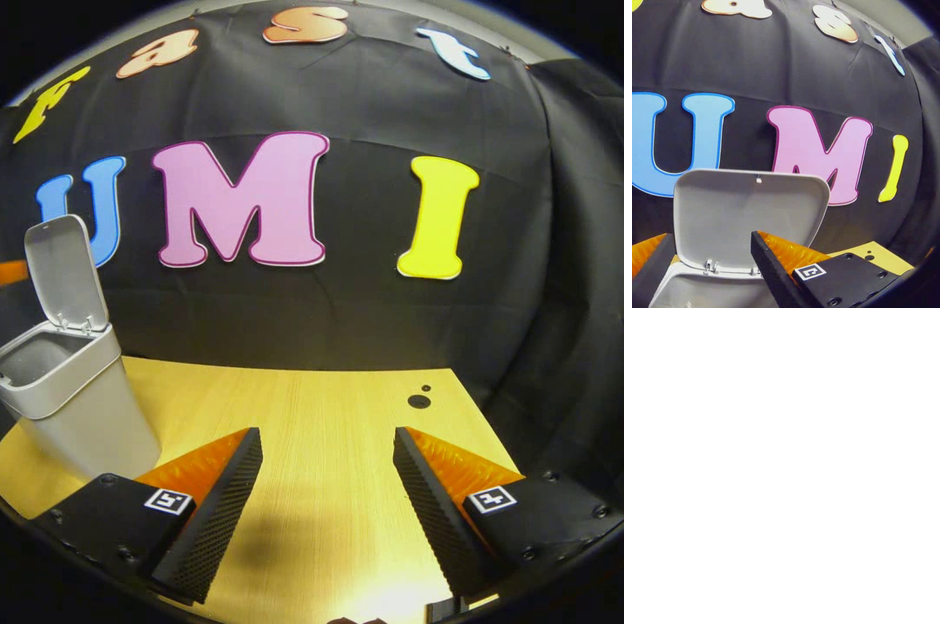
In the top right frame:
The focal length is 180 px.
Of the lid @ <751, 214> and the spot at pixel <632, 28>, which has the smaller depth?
the lid @ <751, 214>
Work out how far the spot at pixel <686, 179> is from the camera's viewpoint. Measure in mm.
around 159 millimetres
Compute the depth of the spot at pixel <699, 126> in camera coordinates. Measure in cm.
around 36.9 centimetres
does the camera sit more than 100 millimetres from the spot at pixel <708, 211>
yes
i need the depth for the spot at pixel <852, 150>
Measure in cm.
around 52.8 centimetres
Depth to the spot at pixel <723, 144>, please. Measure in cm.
around 40.2 centimetres
